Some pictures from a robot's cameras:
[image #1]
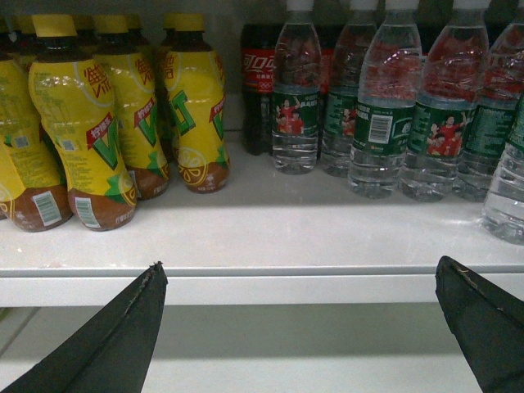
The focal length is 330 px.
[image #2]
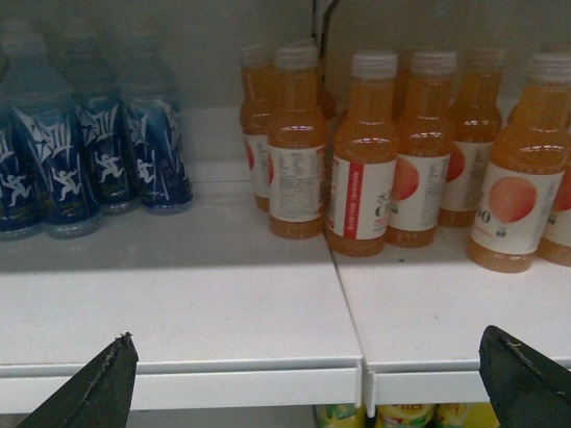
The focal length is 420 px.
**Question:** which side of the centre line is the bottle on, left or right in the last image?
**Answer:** right

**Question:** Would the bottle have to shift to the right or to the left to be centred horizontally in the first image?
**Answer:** right

